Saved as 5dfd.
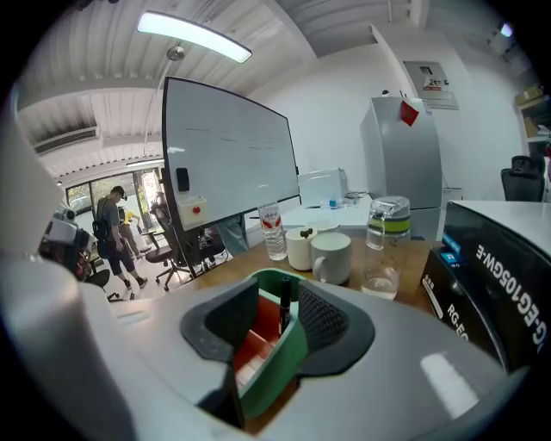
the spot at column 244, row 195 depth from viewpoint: 85.1 centimeters
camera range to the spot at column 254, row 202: 92.1 centimeters
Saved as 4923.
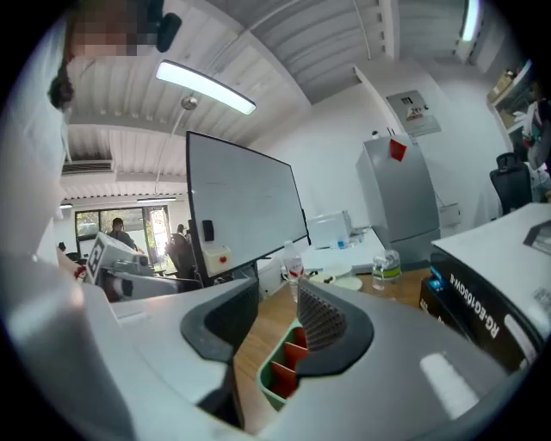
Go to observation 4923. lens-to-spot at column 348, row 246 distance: 84.5 centimeters
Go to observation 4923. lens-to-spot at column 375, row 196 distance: 100.7 centimeters
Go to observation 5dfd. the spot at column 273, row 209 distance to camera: 36.2 centimeters
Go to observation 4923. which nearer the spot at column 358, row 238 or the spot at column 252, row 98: The spot at column 358, row 238
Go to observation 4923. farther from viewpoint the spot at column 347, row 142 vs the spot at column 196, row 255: The spot at column 347, row 142
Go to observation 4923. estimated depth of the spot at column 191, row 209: 62.2 centimeters
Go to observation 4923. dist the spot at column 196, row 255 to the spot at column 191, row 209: 24.7 centimeters
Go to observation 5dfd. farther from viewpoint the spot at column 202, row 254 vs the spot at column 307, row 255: The spot at column 202, row 254
